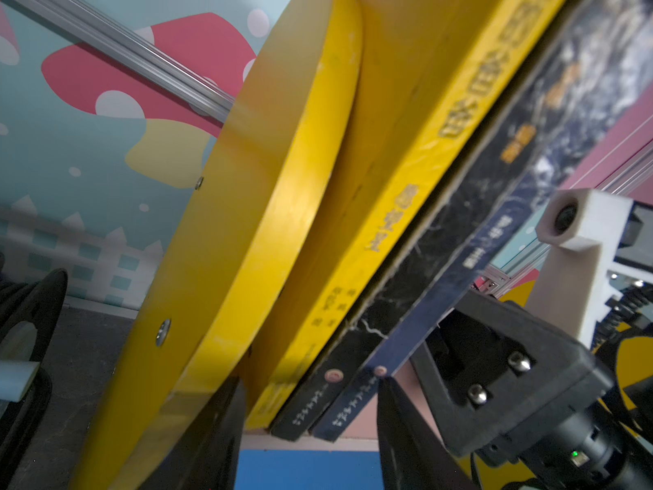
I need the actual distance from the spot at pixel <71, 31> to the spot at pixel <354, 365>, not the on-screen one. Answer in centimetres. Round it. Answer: 42 cm
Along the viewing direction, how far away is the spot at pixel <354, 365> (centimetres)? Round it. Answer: 9 cm
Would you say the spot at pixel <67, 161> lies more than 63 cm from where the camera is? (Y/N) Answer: N
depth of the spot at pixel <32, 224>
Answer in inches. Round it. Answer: 15 in
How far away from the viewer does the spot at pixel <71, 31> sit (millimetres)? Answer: 269 mm
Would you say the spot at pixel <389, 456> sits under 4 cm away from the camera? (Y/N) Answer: N
